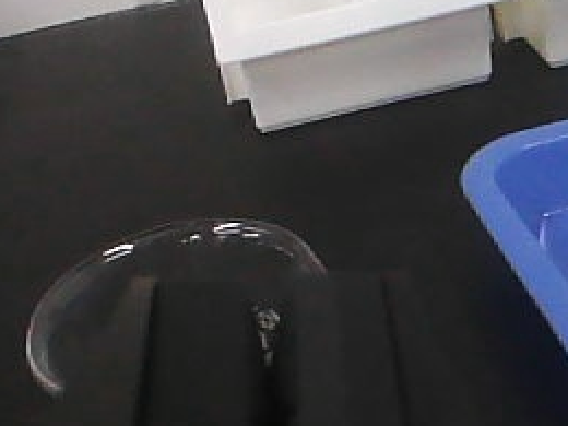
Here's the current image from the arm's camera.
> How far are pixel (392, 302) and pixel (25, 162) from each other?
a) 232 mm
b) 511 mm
b
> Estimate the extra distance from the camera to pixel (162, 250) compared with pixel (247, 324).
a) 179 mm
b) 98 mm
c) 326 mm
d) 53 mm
c
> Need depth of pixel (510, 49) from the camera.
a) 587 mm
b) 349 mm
a
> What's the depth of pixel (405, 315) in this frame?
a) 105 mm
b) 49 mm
a
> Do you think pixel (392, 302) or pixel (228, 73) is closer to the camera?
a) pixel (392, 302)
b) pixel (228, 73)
a
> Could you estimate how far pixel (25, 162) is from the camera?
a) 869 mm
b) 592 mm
b
